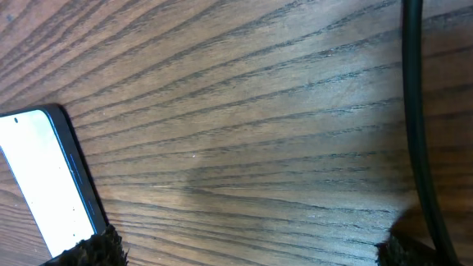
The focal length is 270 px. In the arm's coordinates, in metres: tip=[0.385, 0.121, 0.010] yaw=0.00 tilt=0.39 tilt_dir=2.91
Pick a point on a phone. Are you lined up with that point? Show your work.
Phone: at (38, 147)
Spot straight below the gripper: (279, 211)
Gap right in the picture ≈ -0.151 m
Gap up in the picture ≈ 0.010 m
Picture right, in the arm's axes = (cos(yaw), sin(yaw)) = (cos(0.00), sin(0.00)) = (1.000, 0.000)
Picture up, in the arm's axes = (-sin(yaw), cos(yaw)) = (0.000, 1.000)
Move = gap right × picture right + gap up × picture up = -0.151 × (1.000, 0.000) + 0.010 × (0.000, 1.000) = (-0.151, 0.010) m
Target = tip + move = (0.385, 0.121) + (-0.151, 0.010) = (0.234, 0.131) m
Length of the move = √((-0.151)² + 0.010²) = 0.151 m
Lined up (within 0.02 m)? 0.151 ≥ 0.02, so no
